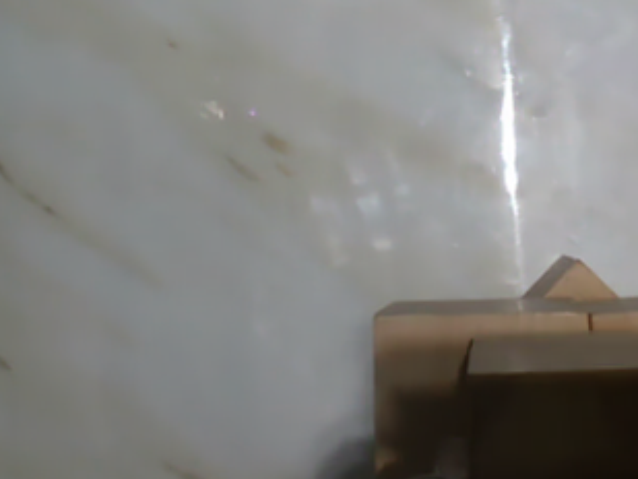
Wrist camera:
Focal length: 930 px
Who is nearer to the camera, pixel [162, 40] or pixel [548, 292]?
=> pixel [548, 292]
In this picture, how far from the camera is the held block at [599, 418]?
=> 18.3cm
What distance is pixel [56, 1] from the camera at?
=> 38.8cm
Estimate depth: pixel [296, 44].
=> 37.3cm
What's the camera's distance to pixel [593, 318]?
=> 24.2cm
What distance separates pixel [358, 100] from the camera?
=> 36.9cm
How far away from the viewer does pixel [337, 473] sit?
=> 36.9cm
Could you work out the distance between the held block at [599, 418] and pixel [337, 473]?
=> 20.0cm
